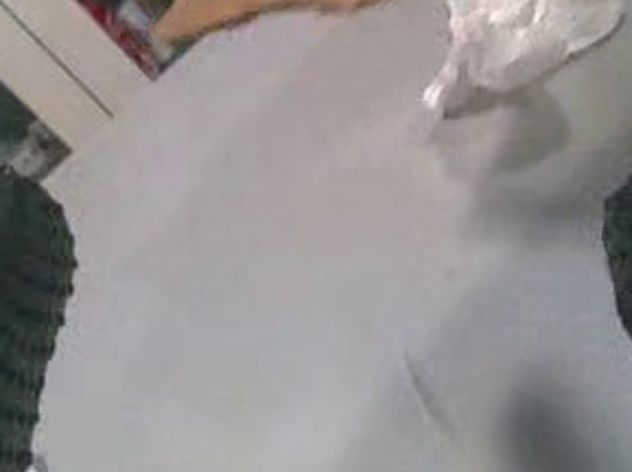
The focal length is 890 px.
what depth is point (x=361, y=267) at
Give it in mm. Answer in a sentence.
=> The estimated depth of point (x=361, y=267) from the camera is 316 millimetres.
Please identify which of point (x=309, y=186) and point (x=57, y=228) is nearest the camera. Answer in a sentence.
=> Depth-wise, of point (x=309, y=186) and point (x=57, y=228), the nearer is point (x=57, y=228).
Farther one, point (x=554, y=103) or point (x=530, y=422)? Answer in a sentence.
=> In terms of distance to the camera, between point (x=554, y=103) and point (x=530, y=422) the larger belongs to point (x=554, y=103).
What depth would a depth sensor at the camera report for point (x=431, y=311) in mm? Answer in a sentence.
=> From where the picture was taken, point (x=431, y=311) is about 276 millimetres away.
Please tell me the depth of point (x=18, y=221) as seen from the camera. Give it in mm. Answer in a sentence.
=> Point (x=18, y=221) is at a depth of 85 millimetres.
